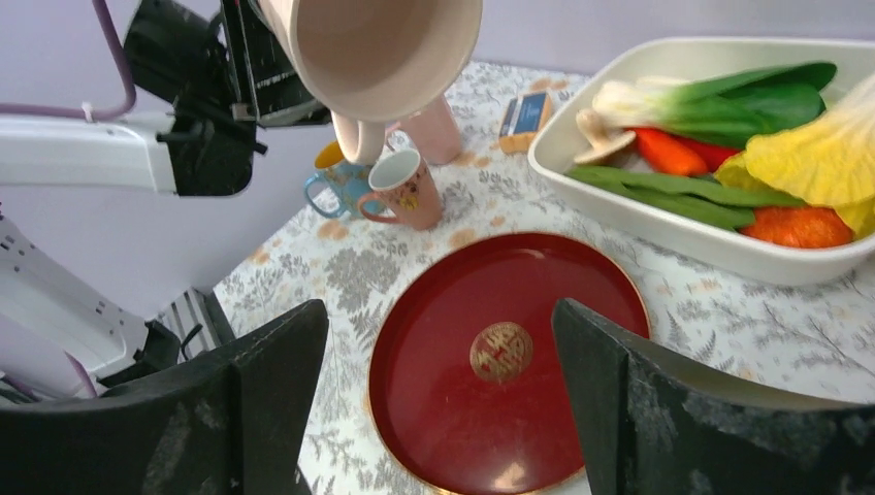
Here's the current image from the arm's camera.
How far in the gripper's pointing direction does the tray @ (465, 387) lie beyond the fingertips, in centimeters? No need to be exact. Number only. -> 11
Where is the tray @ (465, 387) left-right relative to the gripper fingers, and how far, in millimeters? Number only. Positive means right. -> +26
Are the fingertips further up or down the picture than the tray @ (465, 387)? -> up
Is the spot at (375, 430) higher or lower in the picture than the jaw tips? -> lower
